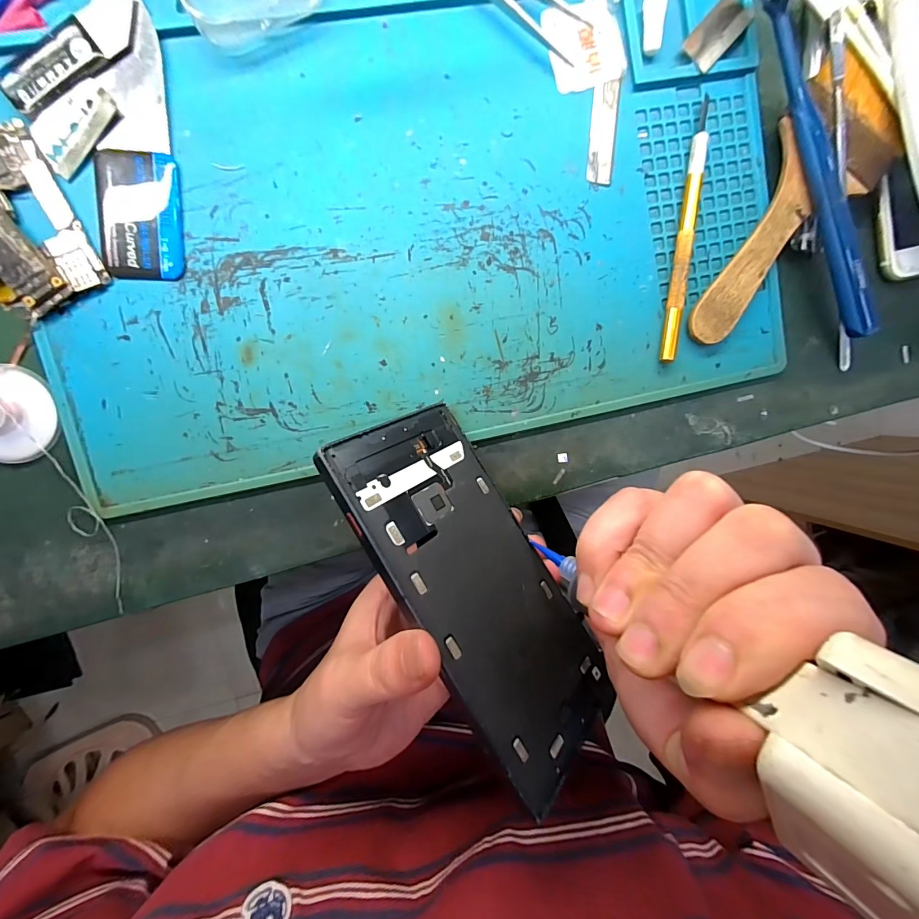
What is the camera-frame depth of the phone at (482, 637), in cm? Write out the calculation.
Opposite edges: (330, 443), (556, 794)
Actual size across the line of sight ≈ 18.5 cm
Size in the image = √((556 − 330)² + (794 − 443)²) = 417 px
Focal length ≈ 410 px
Depth = focal length × actual size ÷ size in the image = 410 × 18.5 ÷ 417 = 18.2 cm
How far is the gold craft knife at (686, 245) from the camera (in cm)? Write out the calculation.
Opposite edges: (707, 96), (666, 364)
Actual size across the line of sight ≈ 14.5 cm
Size in the image = √((707 − 666)² + (364 − 96)²) = 271 px
Depth = focal length × actual size ÷ size in the image = 410 × 14.5 ÷ 271 = 21.9 cm
